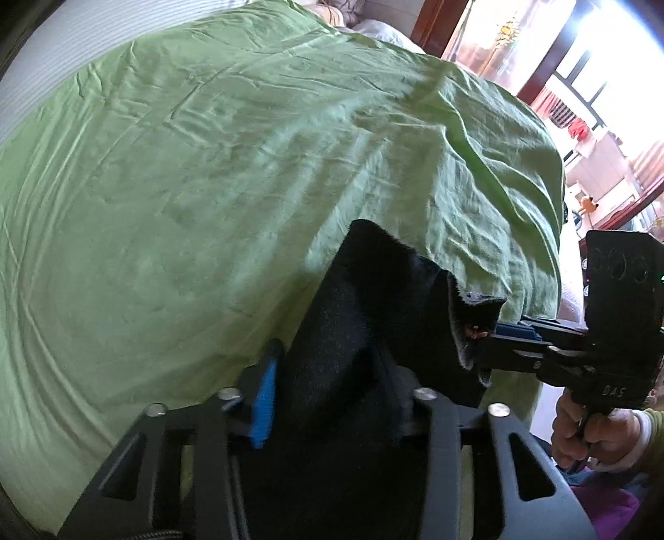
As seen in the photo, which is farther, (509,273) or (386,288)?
(509,273)

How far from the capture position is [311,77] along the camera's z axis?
0.197 meters

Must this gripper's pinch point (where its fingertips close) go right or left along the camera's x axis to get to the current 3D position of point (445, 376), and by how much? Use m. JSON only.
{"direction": "right", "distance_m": 0.058}

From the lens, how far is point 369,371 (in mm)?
105

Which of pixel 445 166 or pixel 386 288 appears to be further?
pixel 445 166

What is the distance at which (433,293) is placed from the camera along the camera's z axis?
115 millimetres

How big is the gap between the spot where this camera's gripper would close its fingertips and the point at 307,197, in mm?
86

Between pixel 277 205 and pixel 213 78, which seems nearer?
pixel 277 205

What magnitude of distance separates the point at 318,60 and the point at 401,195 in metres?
0.213

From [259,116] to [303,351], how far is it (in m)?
0.177

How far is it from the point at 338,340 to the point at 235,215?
9.2cm

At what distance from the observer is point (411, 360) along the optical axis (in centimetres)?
11.1

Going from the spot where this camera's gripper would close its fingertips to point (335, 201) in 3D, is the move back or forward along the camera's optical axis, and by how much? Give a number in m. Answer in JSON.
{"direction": "forward", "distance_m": 0.020}

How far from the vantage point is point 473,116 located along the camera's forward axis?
0.211 metres

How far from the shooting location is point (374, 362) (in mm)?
100

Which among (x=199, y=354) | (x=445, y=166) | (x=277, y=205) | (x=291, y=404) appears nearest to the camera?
(x=291, y=404)

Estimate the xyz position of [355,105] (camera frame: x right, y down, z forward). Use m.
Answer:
(0.025, -0.154, 0.190)

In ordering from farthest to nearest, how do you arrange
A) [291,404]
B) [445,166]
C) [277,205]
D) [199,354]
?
[445,166] → [277,205] → [199,354] → [291,404]

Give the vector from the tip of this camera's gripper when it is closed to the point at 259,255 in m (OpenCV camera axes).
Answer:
(-0.036, -0.047, 0.003)

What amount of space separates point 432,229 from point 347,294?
0.082 metres

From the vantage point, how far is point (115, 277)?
0.376 ft

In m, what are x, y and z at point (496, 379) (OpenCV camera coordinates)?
(0.111, 0.066, 0.130)

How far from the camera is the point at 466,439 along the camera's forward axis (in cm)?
6.1

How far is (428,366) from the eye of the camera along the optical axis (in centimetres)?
11.0

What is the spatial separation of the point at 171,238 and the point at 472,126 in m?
0.293

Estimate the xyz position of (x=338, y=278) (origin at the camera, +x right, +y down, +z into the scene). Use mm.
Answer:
(5, 0, 111)

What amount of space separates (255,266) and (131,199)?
0.107 m
